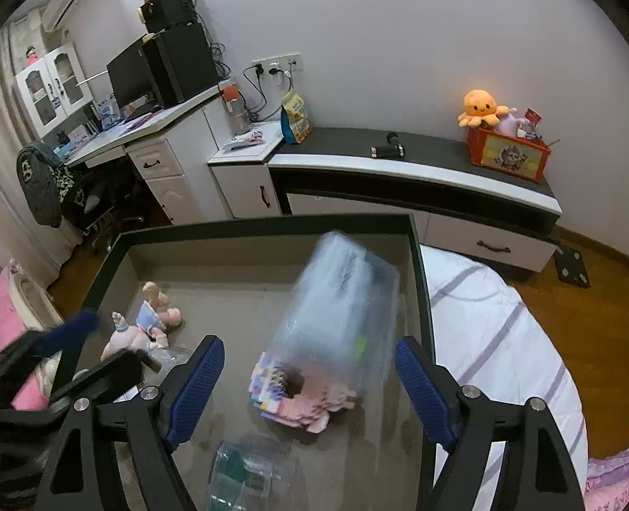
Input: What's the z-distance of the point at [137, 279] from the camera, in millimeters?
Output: 243 mm
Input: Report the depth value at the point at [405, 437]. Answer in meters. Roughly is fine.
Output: 0.13 m
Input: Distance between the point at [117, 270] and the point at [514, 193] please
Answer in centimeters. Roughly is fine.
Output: 106 cm
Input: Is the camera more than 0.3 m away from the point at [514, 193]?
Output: yes
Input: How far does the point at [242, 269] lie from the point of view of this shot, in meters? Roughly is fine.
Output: 0.23 m
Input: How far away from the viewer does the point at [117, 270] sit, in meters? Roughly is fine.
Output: 0.21 m
